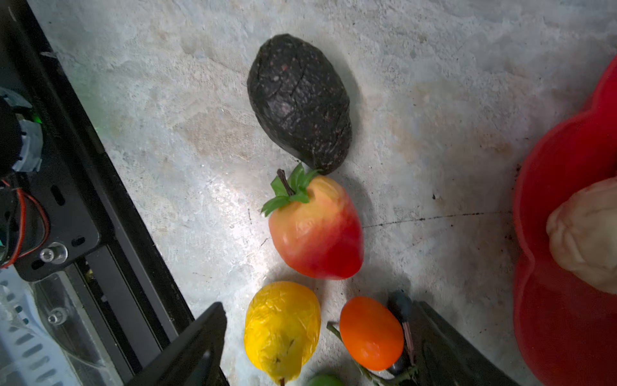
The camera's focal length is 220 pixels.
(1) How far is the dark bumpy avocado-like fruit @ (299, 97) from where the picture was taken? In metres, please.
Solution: About 0.120 metres.
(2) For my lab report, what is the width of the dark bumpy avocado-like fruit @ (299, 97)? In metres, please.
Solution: About 0.054 metres.
